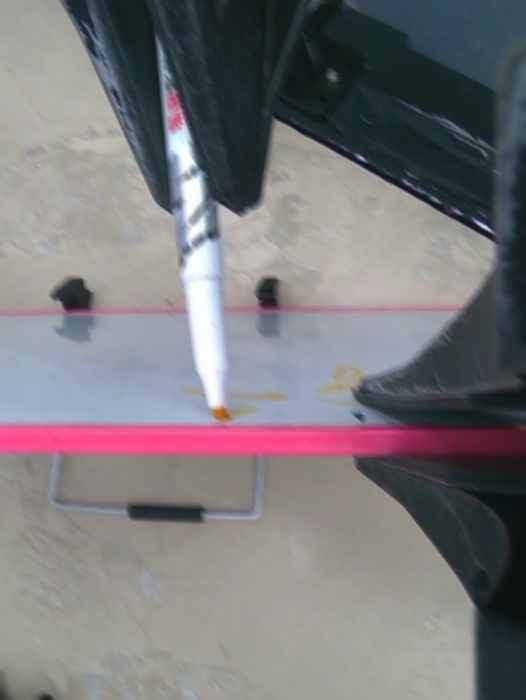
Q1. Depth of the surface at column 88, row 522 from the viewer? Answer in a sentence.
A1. From where the picture was taken, the surface at column 88, row 522 is about 388 mm away.

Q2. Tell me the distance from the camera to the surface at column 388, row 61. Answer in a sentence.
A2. The estimated depth of the surface at column 388, row 61 from the camera is 487 mm.

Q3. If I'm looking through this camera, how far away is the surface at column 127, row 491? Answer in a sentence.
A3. Judging by eye, the surface at column 127, row 491 is 392 mm from the camera.

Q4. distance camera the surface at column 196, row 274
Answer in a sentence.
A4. The surface at column 196, row 274 is at a depth of 126 mm.

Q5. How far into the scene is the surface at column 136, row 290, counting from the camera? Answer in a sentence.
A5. The camera is separated from the surface at column 136, row 290 by 446 mm.

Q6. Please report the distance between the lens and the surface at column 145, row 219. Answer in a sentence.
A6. The surface at column 145, row 219 sits 468 mm from the camera.

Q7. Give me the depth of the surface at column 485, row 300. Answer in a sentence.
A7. The surface at column 485, row 300 lies at roughly 77 mm from the camera.

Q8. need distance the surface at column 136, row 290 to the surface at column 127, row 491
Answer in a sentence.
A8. The distance from the surface at column 136, row 290 to the surface at column 127, row 491 is 157 mm.

